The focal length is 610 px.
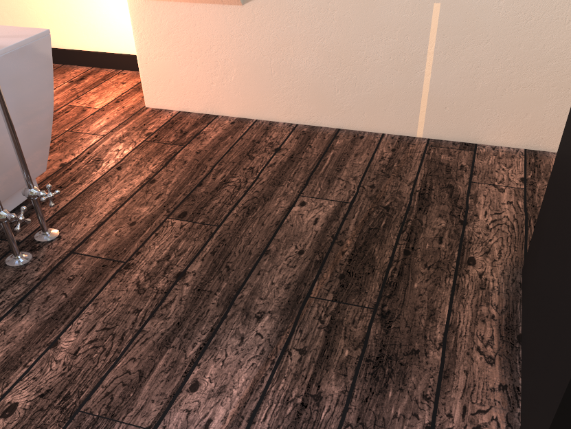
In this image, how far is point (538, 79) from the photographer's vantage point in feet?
8.34

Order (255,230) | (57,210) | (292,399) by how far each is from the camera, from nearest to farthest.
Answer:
(292,399), (255,230), (57,210)

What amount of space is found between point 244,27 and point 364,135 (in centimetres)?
75

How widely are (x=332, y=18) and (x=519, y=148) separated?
102 centimetres

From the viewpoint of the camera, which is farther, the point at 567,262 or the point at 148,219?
the point at 148,219

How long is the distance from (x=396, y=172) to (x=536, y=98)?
2.23ft

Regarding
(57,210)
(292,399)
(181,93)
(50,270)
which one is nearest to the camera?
(292,399)

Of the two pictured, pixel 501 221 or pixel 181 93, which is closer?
pixel 501 221

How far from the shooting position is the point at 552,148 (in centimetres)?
269

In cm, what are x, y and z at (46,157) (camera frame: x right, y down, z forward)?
(-93, -22, 237)

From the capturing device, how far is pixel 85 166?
2663 mm

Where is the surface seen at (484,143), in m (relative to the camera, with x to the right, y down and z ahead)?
(0.91, -0.32, 2.77)

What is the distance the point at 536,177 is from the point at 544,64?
46 centimetres

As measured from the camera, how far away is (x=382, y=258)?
205 centimetres

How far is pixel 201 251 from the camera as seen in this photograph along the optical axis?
6.88 feet

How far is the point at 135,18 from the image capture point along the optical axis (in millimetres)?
2958

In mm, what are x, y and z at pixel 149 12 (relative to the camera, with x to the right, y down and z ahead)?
(-650, -963, 2918)

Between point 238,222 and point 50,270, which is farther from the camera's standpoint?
point 238,222

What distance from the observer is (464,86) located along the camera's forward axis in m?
2.65

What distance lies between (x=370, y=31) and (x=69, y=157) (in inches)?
56.9

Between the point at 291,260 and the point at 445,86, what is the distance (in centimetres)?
117

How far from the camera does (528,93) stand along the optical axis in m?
2.59

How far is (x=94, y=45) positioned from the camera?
3759 millimetres
